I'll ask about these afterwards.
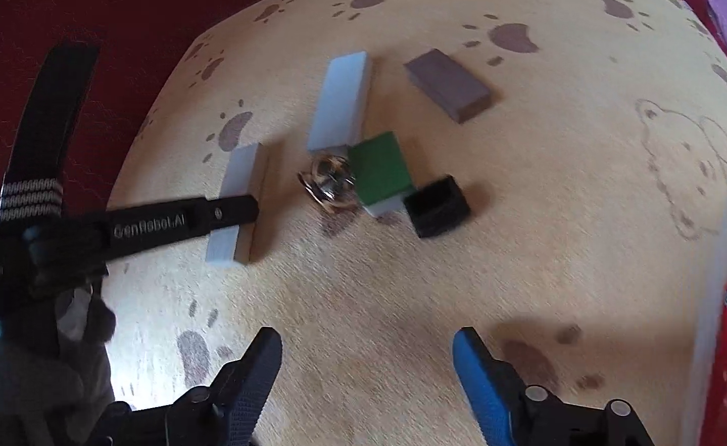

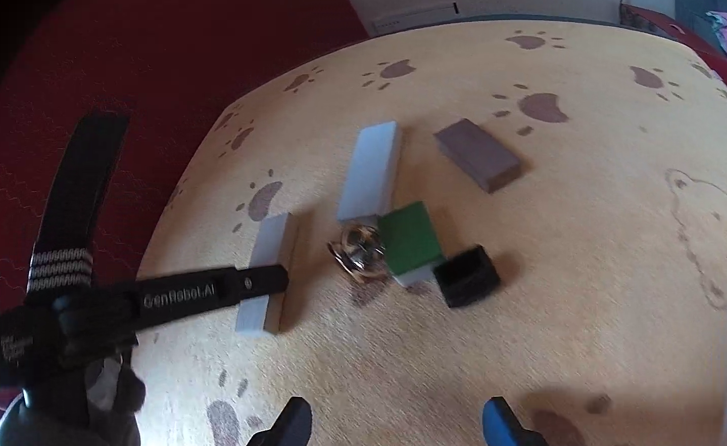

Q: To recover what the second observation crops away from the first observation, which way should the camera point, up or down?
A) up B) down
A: B
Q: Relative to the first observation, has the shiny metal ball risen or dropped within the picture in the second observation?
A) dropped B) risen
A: A
